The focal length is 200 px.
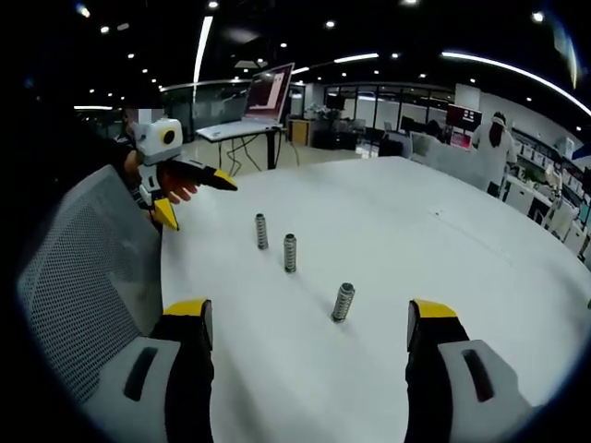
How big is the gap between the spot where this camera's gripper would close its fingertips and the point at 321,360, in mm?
82

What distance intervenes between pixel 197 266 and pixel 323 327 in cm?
20.1

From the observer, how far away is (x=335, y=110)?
161.51 inches

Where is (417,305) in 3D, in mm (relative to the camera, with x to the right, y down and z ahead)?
(66, 50, 91)

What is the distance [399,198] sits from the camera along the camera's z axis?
1.653 ft

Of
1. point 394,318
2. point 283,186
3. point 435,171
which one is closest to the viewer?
point 394,318

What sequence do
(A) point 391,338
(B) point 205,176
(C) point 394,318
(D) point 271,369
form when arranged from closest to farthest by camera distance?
(D) point 271,369, (A) point 391,338, (C) point 394,318, (B) point 205,176

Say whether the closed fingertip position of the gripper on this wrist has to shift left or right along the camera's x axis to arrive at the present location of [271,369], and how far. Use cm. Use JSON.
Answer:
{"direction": "left", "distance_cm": 3.3}

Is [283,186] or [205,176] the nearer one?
[205,176]

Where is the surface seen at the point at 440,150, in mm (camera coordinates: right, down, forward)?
(889, -447, 985)

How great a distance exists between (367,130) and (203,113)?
4.58m

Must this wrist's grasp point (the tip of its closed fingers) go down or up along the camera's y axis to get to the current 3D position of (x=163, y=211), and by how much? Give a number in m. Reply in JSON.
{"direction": "up", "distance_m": 0.072}

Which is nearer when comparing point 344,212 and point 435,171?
point 344,212

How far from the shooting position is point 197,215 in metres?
0.39

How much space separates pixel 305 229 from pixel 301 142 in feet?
15.22

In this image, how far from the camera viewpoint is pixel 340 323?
0.19 meters

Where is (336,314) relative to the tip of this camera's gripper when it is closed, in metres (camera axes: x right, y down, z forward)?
(0.033, 0.041, 0.069)

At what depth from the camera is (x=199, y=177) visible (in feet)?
0.96

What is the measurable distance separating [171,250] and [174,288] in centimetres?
9.4

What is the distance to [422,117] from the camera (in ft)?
12.06

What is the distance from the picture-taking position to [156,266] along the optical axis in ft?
0.86

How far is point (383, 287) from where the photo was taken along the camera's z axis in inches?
9.33

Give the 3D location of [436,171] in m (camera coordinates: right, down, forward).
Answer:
(0.749, -0.273, 0.891)

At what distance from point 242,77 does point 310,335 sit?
241.66 inches

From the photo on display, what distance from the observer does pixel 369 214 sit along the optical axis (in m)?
0.41

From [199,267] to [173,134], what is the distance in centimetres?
21.0

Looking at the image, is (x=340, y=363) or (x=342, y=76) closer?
(x=340, y=363)
